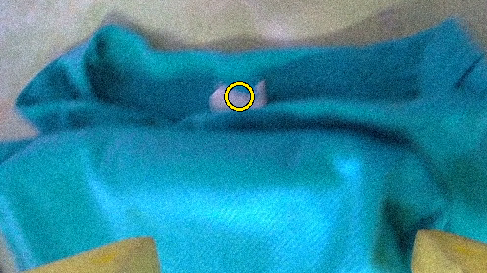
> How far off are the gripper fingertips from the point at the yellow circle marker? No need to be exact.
7 centimeters.
